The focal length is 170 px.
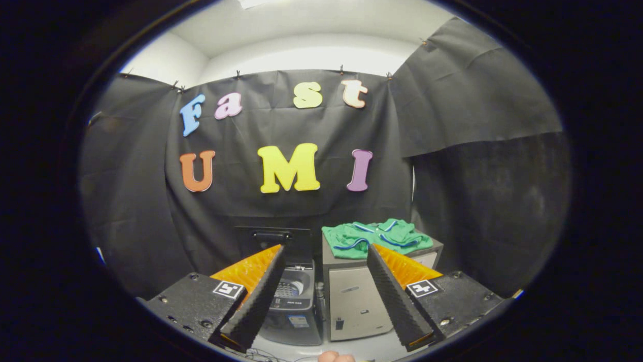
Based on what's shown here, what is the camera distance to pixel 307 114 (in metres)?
0.937

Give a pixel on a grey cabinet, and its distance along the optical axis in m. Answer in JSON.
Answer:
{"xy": [354, 298], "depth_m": 0.417}

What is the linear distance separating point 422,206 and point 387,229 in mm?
548

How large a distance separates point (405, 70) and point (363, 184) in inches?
36.45

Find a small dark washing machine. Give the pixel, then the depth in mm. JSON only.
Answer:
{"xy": [294, 303], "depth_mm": 442}

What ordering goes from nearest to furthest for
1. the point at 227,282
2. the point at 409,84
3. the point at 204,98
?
the point at 227,282 → the point at 409,84 → the point at 204,98

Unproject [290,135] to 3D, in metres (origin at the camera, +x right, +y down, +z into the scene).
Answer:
(-0.187, -0.307, 0.944)

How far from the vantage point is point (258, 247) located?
67.5 centimetres

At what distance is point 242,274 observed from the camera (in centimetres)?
8.6

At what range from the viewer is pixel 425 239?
0.416 m

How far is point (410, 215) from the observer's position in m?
0.996

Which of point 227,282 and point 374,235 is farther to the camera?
point 374,235

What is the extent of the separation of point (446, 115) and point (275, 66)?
1.135 m

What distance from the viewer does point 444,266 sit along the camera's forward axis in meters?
0.637

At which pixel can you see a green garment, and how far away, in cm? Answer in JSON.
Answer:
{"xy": [377, 237], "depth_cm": 51.3}

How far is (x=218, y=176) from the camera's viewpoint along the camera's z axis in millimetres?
943

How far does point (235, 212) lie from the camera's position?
96.9cm

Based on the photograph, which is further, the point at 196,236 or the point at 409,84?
the point at 196,236

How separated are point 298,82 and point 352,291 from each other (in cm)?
127.3

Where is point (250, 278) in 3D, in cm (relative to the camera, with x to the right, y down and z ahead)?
(-4.7, 7.3, 8.3)
